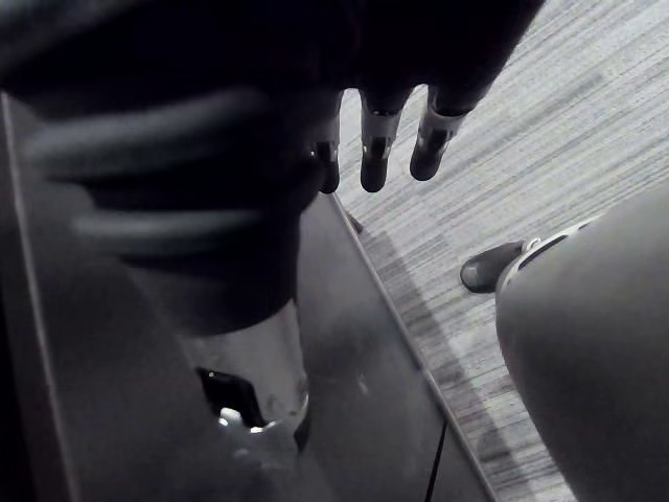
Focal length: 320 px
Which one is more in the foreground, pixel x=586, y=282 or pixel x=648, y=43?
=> pixel x=586, y=282
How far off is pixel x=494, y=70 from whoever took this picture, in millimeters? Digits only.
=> 71
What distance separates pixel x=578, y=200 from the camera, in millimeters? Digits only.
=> 538
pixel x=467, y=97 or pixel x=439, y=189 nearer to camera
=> pixel x=467, y=97
